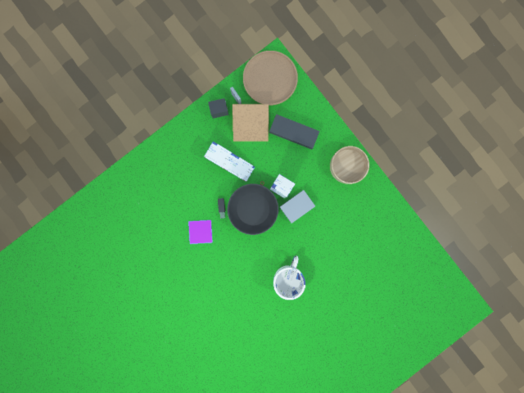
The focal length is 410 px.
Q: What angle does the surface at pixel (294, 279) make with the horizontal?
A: Around 0 degrees.
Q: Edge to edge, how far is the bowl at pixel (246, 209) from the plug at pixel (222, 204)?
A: Around 1.7 centimeters.
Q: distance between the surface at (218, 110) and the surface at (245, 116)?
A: Around 6.8 centimeters.
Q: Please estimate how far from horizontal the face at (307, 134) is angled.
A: Around 0 degrees.
